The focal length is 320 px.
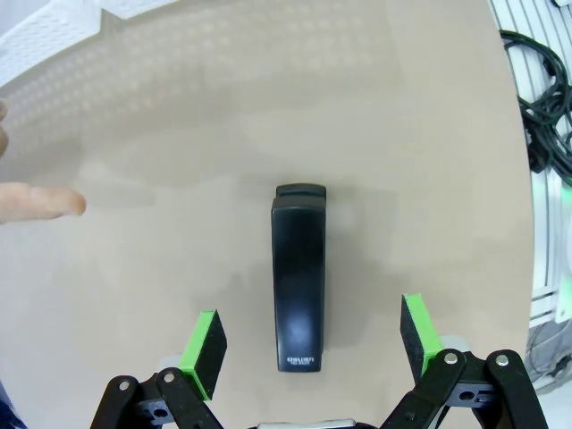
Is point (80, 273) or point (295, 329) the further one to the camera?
point (80, 273)

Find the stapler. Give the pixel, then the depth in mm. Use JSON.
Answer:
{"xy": [299, 278], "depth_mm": 171}

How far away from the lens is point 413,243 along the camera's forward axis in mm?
213

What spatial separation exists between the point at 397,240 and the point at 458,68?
13.7 cm

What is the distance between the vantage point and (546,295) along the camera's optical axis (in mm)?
351

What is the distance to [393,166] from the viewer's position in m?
0.209

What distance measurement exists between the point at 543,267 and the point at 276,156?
15.85 inches

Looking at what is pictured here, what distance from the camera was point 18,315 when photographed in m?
0.242

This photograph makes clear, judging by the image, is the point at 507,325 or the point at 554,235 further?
the point at 554,235

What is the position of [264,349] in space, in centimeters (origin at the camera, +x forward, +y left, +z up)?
(22.8, 1.7, -9.7)

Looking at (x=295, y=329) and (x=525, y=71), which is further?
(x=525, y=71)

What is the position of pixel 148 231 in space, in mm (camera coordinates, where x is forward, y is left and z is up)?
(223, 101, -9)

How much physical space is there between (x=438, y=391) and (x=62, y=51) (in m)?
0.341

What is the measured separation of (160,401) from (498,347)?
0.851 ft

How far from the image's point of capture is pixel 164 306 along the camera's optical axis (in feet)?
0.749

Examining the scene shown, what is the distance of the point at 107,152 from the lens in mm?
218

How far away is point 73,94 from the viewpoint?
0.215 meters

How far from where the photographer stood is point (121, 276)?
0.228 m
